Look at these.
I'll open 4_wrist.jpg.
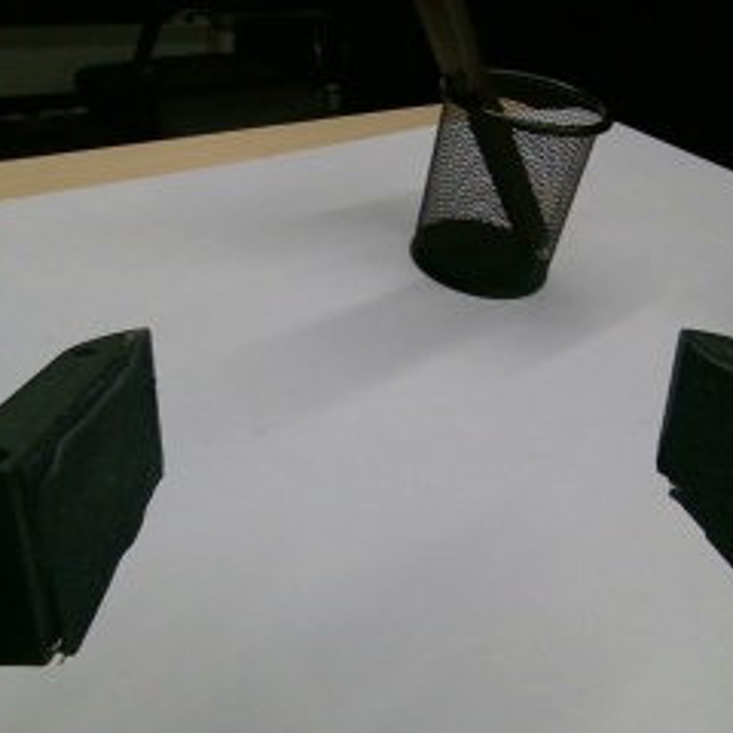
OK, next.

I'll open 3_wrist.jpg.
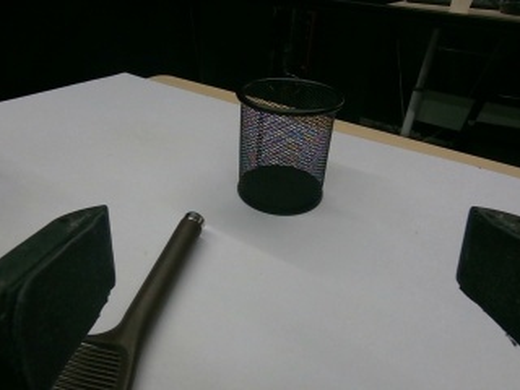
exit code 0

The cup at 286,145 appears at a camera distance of 278 millimetres.
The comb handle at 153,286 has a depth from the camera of 222 millimetres.
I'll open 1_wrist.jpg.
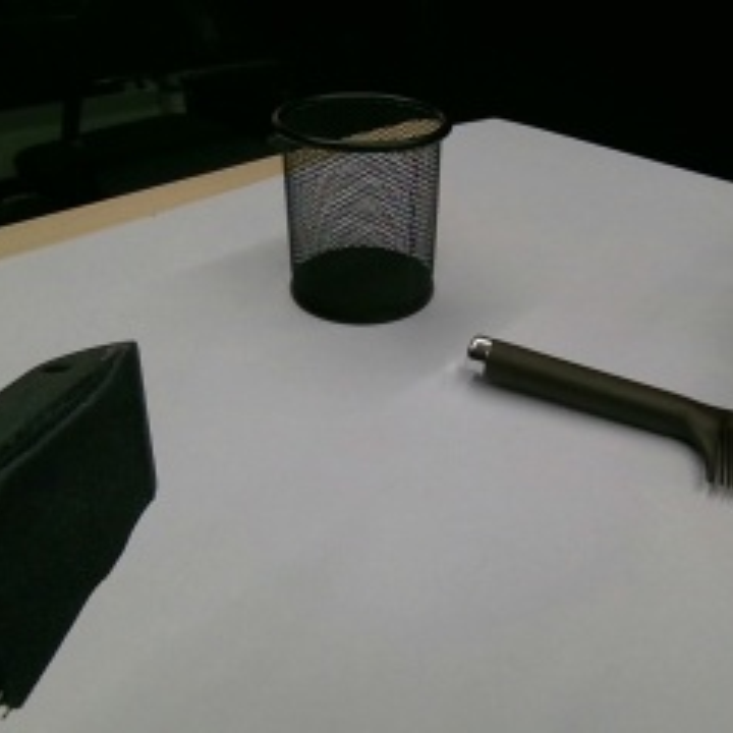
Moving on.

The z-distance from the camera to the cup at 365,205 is 320 millimetres.
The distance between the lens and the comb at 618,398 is 295 millimetres.
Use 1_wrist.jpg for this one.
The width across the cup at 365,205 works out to 76 millimetres.
